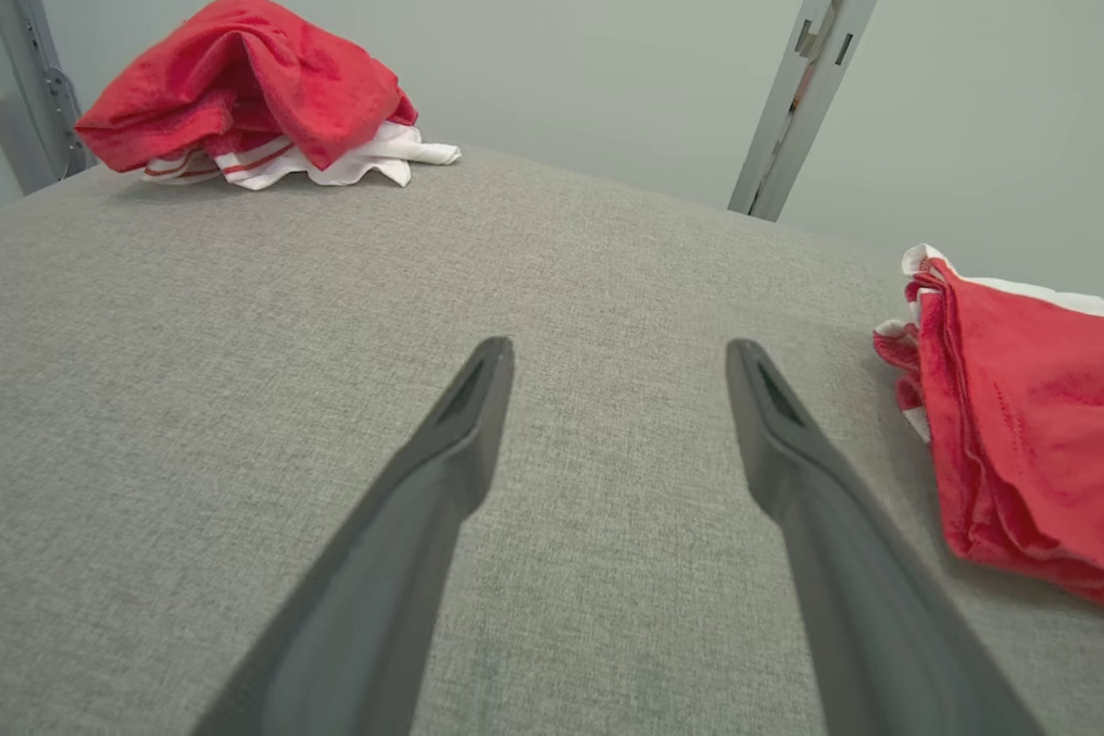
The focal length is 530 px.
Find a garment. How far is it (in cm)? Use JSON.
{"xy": [252, 169], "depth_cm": 31.1}
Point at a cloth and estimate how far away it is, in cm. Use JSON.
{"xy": [1078, 484], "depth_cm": 18.7}
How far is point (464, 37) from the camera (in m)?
0.65
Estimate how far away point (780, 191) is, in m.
0.73
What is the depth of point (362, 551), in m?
0.06
